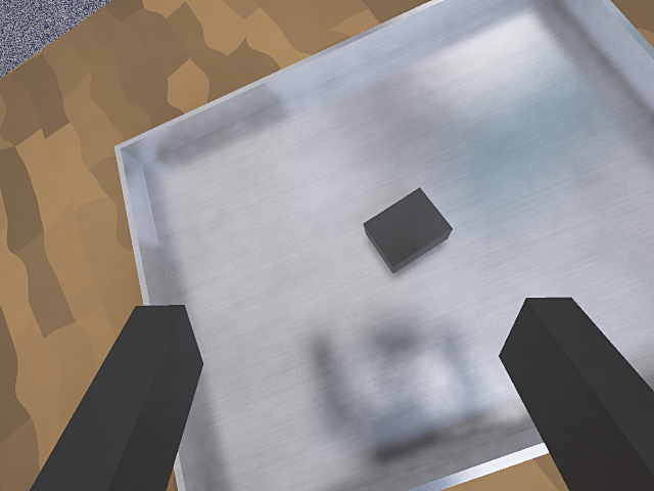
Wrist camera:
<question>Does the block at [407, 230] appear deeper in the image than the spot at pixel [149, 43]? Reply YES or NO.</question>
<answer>NO</answer>
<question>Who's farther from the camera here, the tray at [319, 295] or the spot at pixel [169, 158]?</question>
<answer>The spot at pixel [169, 158] lies farther out.</answer>
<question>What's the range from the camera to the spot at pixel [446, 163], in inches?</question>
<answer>Maybe 6.9 inches.</answer>
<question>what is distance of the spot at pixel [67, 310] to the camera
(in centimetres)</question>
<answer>Looks like 19.8 centimetres.</answer>
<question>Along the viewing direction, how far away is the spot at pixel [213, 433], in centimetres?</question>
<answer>Approximately 16.2 centimetres.</answer>
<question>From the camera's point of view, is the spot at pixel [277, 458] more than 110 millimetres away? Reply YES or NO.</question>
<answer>YES</answer>
